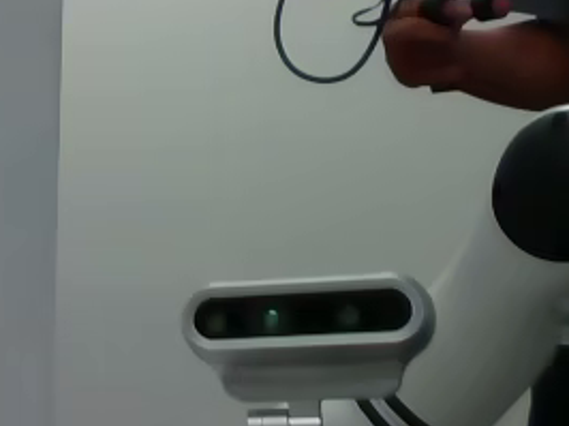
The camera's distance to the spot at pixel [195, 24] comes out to 2.3 m.
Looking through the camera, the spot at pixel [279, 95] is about 2.3 m away.
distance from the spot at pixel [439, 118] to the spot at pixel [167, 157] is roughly 0.5 m
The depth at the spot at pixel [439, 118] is 2.3 m.
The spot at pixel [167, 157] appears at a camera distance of 2.3 m.
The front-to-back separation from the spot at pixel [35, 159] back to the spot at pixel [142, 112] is 1.3 m.
